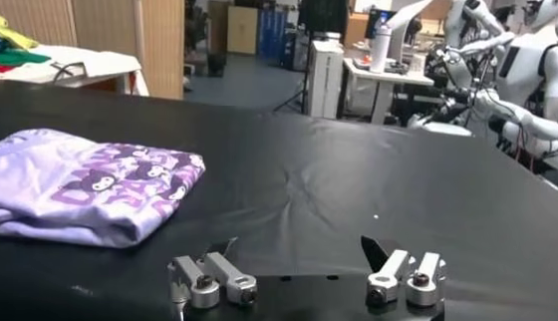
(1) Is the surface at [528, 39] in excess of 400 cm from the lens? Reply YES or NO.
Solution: NO
